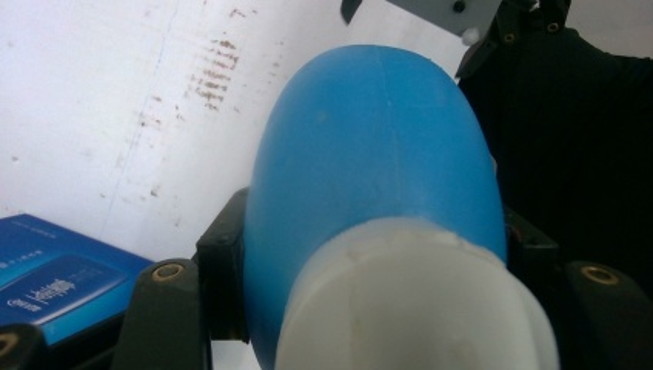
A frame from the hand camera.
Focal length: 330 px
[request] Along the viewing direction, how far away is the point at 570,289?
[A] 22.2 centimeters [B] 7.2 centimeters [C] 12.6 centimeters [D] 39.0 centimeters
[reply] B
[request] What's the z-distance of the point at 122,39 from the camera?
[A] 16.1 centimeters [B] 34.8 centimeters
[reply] B
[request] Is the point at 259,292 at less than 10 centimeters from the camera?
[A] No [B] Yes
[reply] B
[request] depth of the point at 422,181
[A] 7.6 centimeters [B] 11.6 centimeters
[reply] A
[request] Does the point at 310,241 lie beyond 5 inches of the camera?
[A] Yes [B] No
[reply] B
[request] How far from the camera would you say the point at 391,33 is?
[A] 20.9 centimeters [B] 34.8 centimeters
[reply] B
